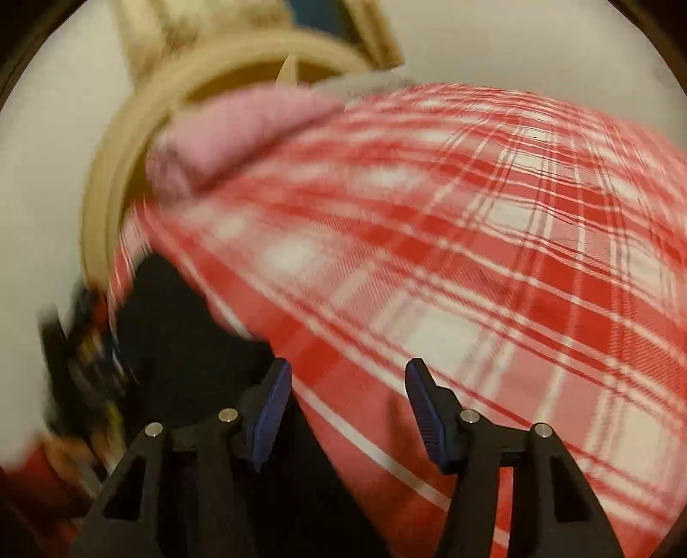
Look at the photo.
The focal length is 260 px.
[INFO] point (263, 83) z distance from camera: 34 in.
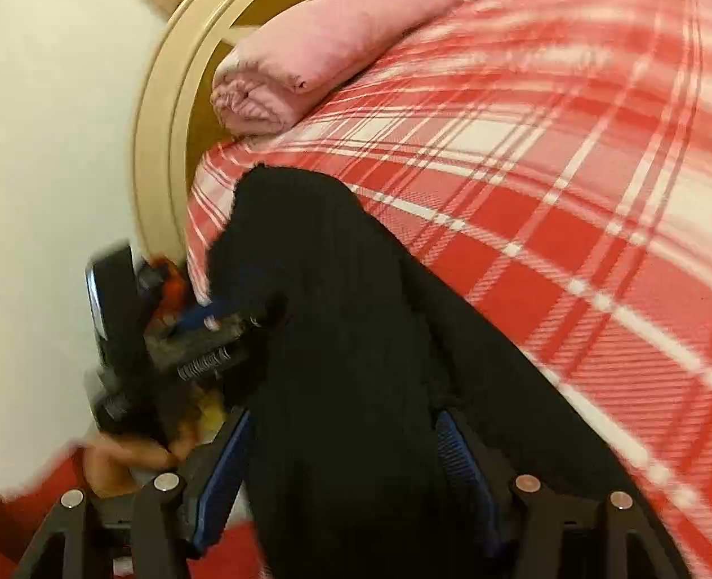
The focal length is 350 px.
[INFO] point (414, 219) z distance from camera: 8 in.
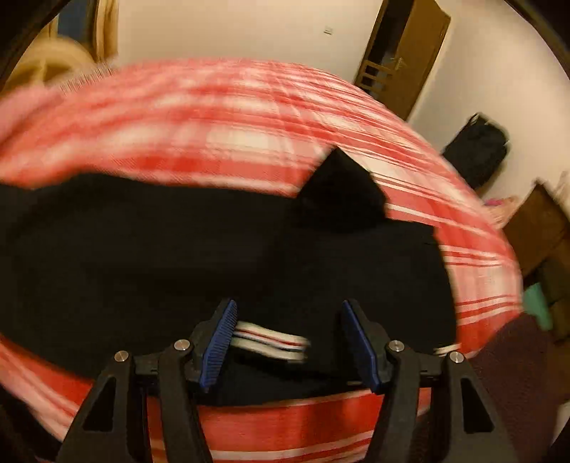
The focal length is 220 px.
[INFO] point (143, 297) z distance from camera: 4 in.
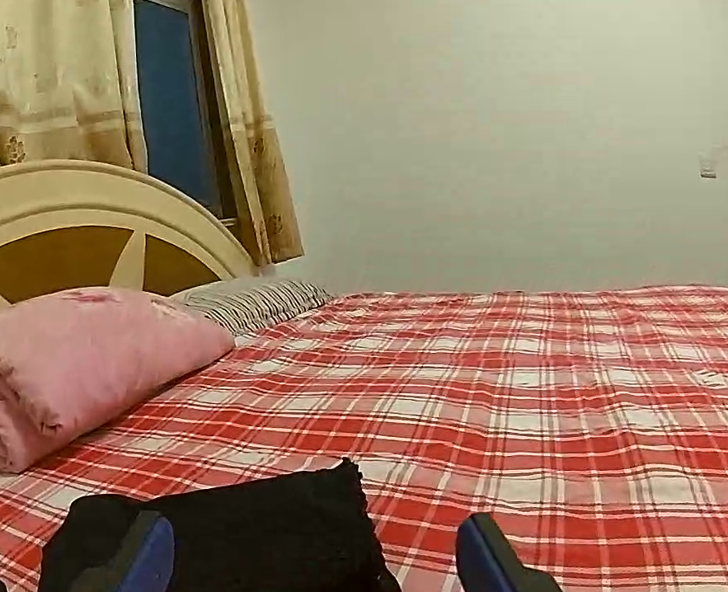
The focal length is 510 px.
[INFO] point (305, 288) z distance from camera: 61 in.
